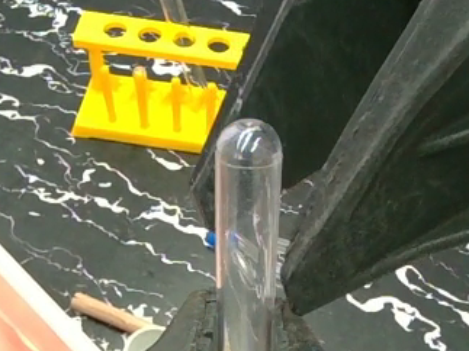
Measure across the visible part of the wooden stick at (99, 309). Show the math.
Actual span ≈ 6.3 cm
Edge pixels: (72, 298), (141, 328)
Span in the image = √((141 − 72)² + (328 − 298)²) = 75 px
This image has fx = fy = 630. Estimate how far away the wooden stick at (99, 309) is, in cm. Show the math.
Depth = focal length × actual span / span in the image = 630 × 6.3 / 75 = 52.9 cm
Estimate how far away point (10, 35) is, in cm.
68.1
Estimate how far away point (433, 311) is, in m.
0.551
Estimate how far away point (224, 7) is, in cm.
73.5
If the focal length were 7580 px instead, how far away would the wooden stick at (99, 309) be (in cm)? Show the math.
Depth = focal length × actual span / span in the image = 7580 × 6.3 / 75 = 636.7 cm
